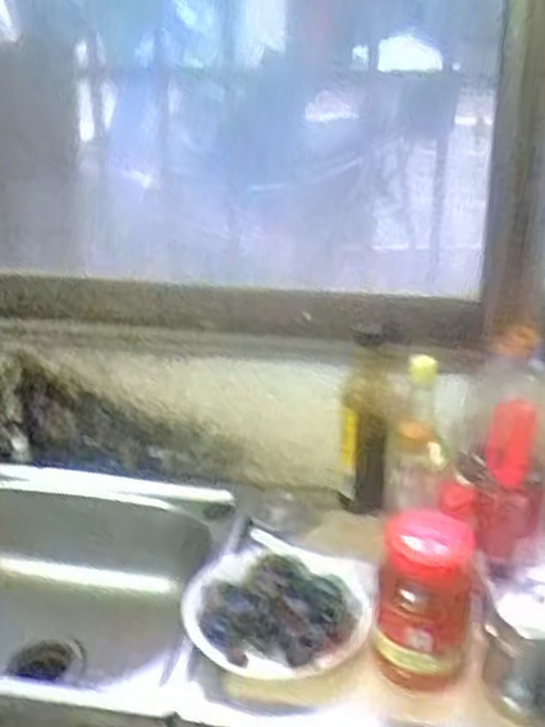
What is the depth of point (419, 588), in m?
0.847
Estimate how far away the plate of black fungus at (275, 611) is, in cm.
97.8
